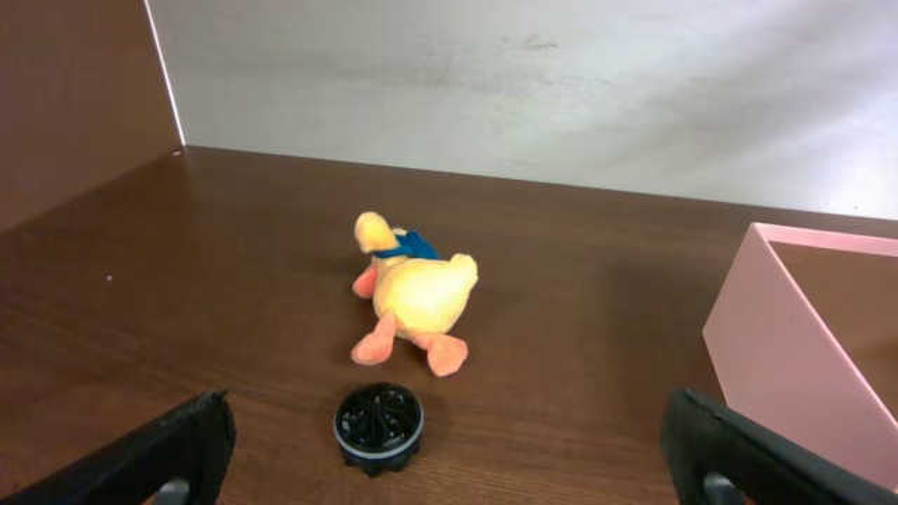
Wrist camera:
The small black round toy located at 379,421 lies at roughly 26 centimeters from the camera.
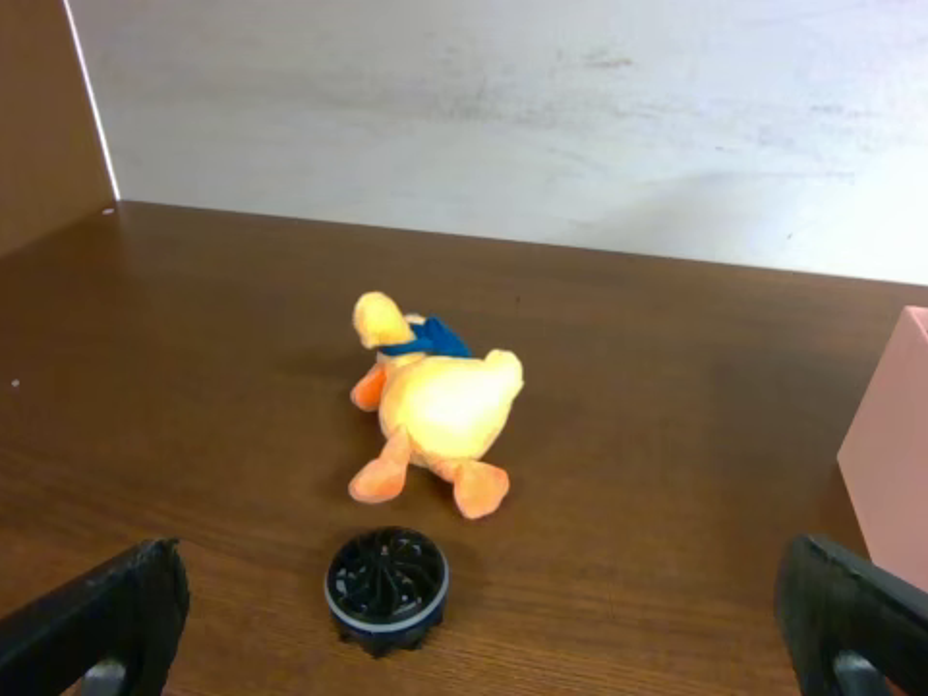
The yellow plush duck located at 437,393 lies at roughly 32 centimeters from the camera.
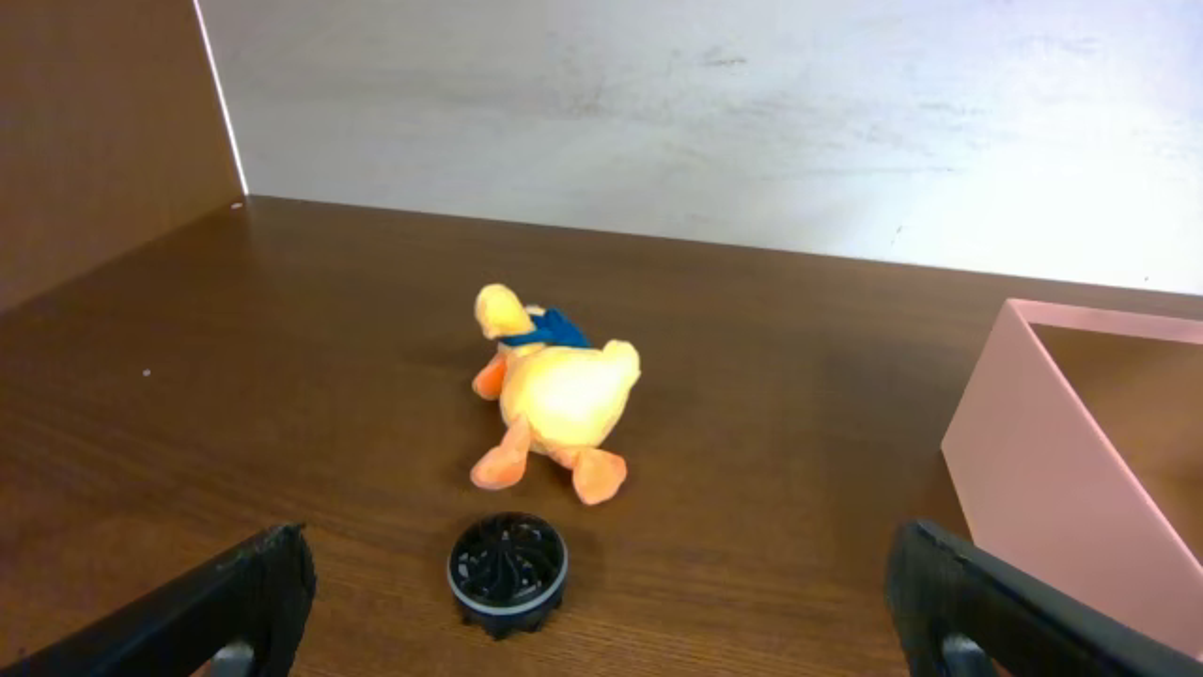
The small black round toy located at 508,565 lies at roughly 26 centimeters from the camera.
